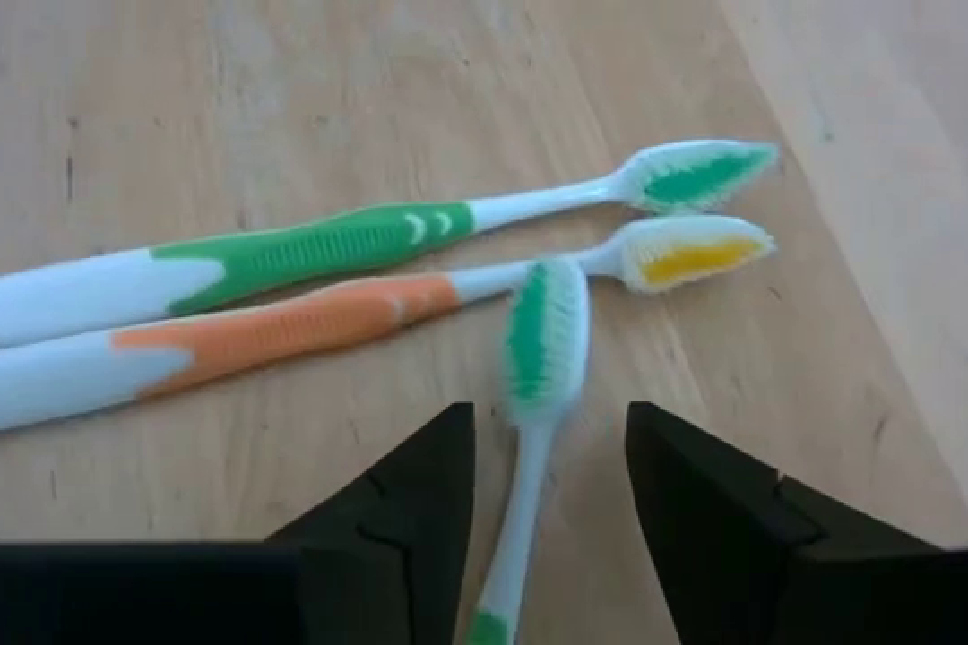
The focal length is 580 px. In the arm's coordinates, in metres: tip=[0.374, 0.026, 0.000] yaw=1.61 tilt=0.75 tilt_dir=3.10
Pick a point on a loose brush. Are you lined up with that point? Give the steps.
Loose brush: at (535, 387)
Spot straight below the gripper: (550, 424)
Offset right in the picture ≈ -0.004 m
Offset up in the picture ≈ 0.004 m
Picture right, in the arm's axes = (cos(yaw), sin(yaw)) = (cos(1.61), sin(1.61)) = (-0.039, 0.999)
Picture up, in the arm's axes = (-sin(yaw), cos(yaw)) = (-0.999, -0.039)
Move = offset right · picture right + offset up · picture up = -0.004 · (-0.039, 0.999) + 0.004 · (-0.999, -0.039) = (-0.004, -0.004) m
Goal = tip + move = (0.374, 0.026) + (-0.004, -0.004) = (0.370, 0.022) m
Distance to move = √((-0.004)² + (-0.004)²) = 0.006 m
Lined up (within 0.02 m)? 0.006 < 0.02, so yes
